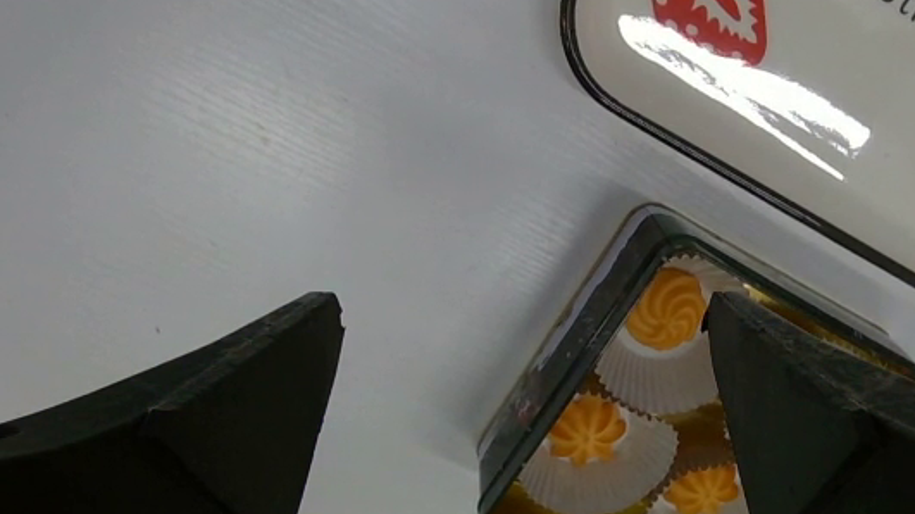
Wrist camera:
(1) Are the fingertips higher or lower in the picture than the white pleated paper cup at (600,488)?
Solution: In the picture, the fingertips appear higher than the white pleated paper cup at (600,488).
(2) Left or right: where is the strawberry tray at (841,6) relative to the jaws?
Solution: Relative to the end effector, the strawberry tray at (841,6) falls on the right.
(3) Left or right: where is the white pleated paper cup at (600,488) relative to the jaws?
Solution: Relative to the end effector, the white pleated paper cup at (600,488) falls on the right.
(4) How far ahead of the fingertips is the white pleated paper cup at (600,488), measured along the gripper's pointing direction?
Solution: Along where the gripper points, the separation between its tips and the white pleated paper cup at (600,488) is 35 mm.
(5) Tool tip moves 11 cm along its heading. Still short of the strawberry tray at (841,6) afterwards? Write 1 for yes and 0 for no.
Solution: 1
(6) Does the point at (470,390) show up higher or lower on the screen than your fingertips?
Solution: The point at (470,390) is lower in the shot.
